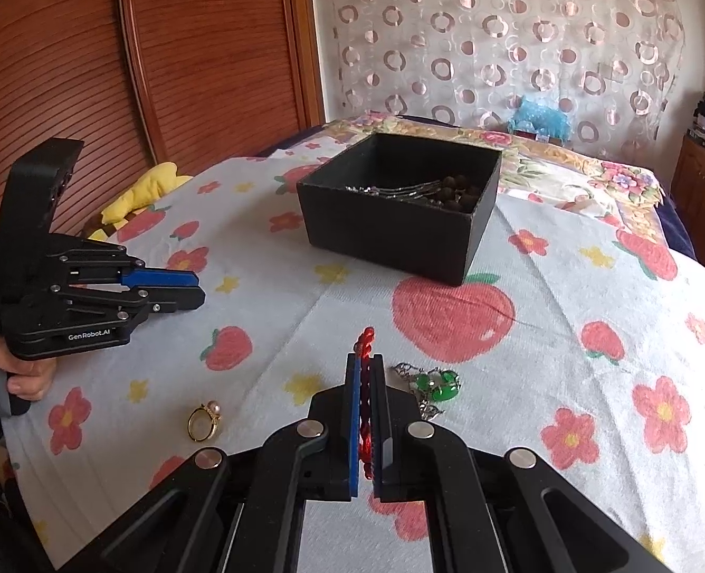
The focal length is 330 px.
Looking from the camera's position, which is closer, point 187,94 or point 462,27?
point 187,94

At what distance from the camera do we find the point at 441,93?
174.6 cm

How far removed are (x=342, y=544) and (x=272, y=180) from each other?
36.8 centimetres

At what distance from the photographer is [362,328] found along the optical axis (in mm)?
196

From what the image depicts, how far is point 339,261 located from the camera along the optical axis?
24.5 centimetres

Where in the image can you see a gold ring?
[204, 423]

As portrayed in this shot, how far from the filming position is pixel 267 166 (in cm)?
41.4

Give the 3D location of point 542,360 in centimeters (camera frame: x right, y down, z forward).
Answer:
(10.9, 4.3, 16.2)

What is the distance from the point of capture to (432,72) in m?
1.671

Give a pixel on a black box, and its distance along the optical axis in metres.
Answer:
(398, 241), 0.211 metres

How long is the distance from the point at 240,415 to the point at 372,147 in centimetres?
26.0

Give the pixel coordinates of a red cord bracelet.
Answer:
(365,404)

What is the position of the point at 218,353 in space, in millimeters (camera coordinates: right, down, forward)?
(-85, 42, 192)

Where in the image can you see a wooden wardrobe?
(103, 61)

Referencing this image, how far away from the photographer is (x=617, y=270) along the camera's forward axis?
0.203m

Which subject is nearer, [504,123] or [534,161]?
[534,161]

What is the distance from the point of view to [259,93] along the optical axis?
40.65 inches

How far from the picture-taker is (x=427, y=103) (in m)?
1.842

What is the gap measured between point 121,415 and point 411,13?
223.0 centimetres

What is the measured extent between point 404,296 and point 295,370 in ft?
0.279

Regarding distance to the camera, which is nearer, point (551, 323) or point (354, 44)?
point (551, 323)
